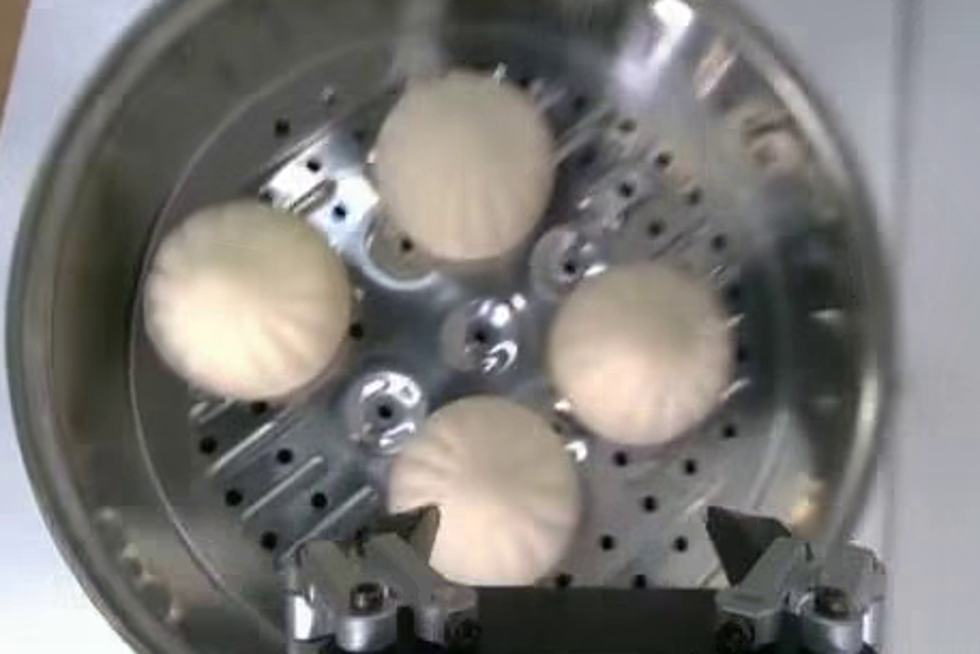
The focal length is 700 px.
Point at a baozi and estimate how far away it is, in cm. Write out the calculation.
Pixel: (481, 489)
Edge pixels: (432, 417), (550, 573)
Size in the image = √((550 − 432)² + (573 − 417)²) = 196 px
True size ≈ 7.2 cm
Distance = focal length × true size ÷ size in the image = 700 × 7.2 ÷ 196 = 25.7 cm
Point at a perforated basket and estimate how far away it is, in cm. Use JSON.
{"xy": [84, 236], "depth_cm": 24.0}
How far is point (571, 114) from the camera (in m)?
0.320
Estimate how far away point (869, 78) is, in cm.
52.0
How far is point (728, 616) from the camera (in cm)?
14.9
